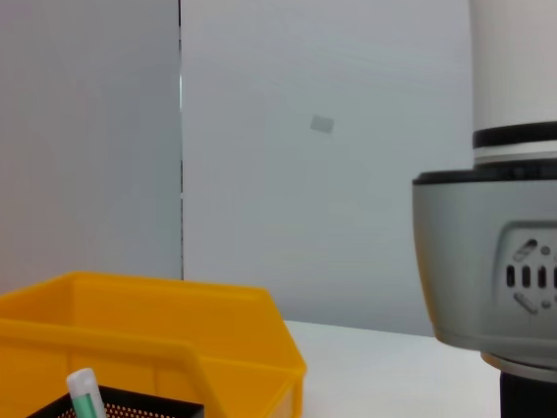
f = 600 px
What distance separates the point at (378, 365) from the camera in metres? 0.655
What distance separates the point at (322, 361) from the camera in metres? 0.665
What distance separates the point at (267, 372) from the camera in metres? 0.476
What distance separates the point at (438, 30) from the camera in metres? 0.800
